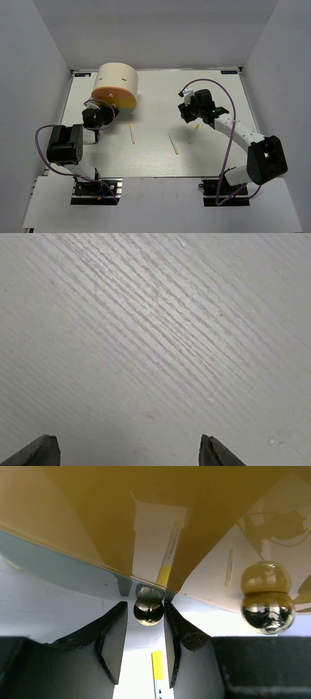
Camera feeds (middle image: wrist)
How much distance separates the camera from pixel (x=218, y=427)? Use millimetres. Close to 256mm.
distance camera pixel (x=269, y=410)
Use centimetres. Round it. About 26cm from the camera.
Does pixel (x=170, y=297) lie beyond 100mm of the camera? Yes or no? Yes
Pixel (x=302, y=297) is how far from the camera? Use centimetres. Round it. 26cm.
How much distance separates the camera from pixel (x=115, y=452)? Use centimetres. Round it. 25cm.
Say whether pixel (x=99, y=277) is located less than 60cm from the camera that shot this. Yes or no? Yes
